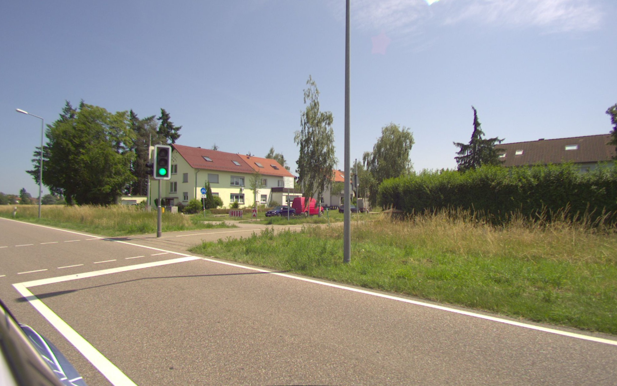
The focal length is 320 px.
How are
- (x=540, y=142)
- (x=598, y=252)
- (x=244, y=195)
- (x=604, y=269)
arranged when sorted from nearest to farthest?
(x=604, y=269), (x=598, y=252), (x=540, y=142), (x=244, y=195)

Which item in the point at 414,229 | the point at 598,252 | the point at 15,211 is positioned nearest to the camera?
the point at 598,252

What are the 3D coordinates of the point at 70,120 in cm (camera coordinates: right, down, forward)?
(-4918, -1473, 6767)

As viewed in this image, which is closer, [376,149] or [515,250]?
[515,250]

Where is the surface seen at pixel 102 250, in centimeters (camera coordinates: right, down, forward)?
(-651, 183, 1040)

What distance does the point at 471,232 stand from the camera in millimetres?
10066

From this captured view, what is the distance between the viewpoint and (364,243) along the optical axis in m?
10.4

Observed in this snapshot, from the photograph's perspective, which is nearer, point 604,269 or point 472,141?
point 604,269

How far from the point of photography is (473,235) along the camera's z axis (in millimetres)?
9560

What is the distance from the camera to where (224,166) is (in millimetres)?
51187

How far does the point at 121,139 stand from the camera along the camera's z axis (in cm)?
5928

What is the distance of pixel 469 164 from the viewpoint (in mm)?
37115

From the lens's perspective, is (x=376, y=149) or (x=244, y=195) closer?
(x=376, y=149)

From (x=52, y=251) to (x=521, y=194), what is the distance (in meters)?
18.7

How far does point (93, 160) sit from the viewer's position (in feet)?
161

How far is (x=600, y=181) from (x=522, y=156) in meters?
32.1

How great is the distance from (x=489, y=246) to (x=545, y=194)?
8.97 meters

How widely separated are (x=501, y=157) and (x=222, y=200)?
37267mm

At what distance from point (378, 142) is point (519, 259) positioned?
113ft

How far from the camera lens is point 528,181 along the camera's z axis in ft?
48.7

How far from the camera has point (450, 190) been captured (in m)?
17.2

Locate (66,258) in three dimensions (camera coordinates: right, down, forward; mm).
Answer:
(-6413, 1750, 8678)

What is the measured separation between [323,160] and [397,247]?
17.4 metres
